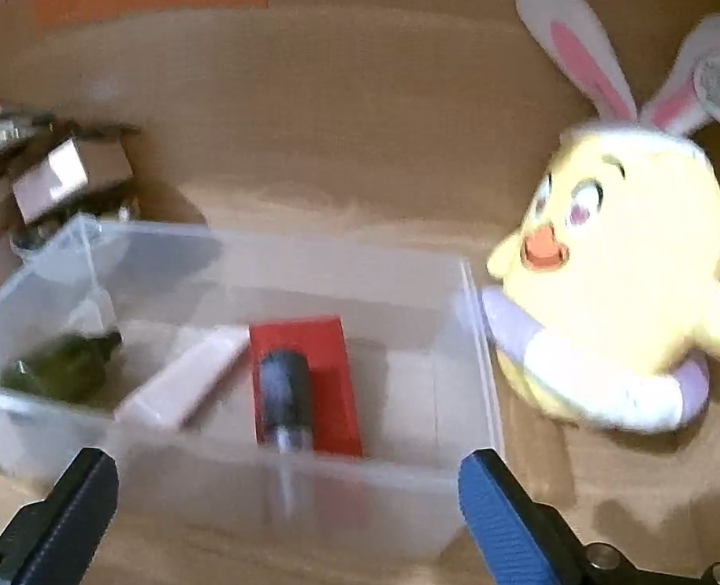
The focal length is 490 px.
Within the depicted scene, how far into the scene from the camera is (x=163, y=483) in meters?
0.180

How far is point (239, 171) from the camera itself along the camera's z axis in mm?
363

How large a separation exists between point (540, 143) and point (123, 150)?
12.83 inches

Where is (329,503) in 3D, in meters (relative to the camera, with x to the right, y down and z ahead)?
(-0.010, 0.080, 0.173)

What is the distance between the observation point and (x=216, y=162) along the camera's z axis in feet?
1.183

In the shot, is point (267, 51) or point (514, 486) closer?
point (514, 486)

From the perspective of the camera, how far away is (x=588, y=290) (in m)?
0.222

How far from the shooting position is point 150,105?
33.7cm

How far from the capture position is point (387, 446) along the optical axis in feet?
0.848

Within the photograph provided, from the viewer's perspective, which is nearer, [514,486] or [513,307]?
[514,486]

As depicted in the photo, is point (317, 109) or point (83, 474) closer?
point (83, 474)

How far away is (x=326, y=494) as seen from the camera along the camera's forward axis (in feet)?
0.555

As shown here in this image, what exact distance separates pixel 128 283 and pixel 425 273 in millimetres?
199

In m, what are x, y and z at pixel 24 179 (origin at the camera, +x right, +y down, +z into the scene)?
(-0.247, -0.091, 0.296)

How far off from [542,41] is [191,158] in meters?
0.275

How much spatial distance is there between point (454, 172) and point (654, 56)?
0.182 m

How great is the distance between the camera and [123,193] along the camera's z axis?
1.196 ft

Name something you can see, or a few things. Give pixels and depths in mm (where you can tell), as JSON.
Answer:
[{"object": "dark cylinder", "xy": [283, 394], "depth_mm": 230}, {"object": "white tube", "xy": [188, 378], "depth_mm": 266}, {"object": "dark green bottle", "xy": [58, 366], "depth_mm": 219}, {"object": "yellow bunny plush", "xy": [617, 279], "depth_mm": 213}, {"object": "clear plastic bin", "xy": [476, 358]}, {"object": "red packet", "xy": [322, 374], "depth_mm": 266}]
